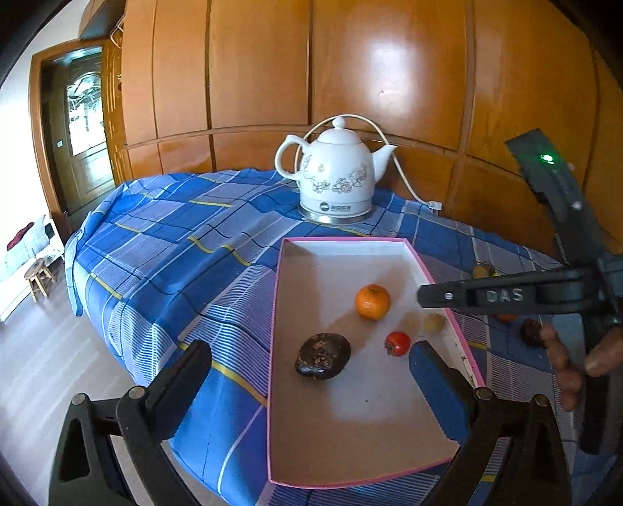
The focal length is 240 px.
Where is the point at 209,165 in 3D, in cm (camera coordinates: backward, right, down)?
(-77.2, -37.3, -39.4)

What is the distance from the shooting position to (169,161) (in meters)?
0.844

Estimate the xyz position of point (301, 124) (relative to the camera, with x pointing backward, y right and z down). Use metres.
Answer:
(-0.559, -0.021, -0.396)

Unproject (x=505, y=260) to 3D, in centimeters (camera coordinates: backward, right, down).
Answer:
(-37.5, 40.8, -2.1)

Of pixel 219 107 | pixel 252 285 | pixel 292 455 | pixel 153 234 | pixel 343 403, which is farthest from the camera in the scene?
pixel 219 107

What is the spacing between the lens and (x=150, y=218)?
0.492 meters

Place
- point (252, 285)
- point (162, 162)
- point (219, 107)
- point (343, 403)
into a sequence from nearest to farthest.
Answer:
point (343, 403)
point (252, 285)
point (219, 107)
point (162, 162)

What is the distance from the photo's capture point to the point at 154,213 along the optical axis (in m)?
0.515

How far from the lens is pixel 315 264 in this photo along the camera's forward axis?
1.116ft

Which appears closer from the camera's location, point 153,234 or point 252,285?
point 252,285

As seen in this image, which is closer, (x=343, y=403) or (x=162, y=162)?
(x=343, y=403)

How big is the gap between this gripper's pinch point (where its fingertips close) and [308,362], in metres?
0.074

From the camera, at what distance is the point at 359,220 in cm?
45.3

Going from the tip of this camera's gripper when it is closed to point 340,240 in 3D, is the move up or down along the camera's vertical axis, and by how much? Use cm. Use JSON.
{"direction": "up", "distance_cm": 8.0}

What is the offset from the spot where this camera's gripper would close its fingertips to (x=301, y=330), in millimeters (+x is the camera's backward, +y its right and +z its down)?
(-118, -8, 28)

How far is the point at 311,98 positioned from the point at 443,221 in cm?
45.4

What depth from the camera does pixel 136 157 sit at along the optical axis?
928mm

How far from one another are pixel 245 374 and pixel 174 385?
0.133 m

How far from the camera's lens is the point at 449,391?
6.9 cm

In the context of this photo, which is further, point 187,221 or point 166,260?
point 187,221

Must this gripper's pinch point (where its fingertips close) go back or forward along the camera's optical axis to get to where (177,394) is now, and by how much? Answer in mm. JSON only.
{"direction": "back", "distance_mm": 61}

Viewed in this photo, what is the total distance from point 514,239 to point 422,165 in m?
0.321

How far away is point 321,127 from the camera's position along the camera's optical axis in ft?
1.778

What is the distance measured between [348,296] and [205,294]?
7.07 inches

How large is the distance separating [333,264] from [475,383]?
242 millimetres

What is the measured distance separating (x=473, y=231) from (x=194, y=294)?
0.565m

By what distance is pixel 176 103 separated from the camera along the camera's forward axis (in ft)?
2.138
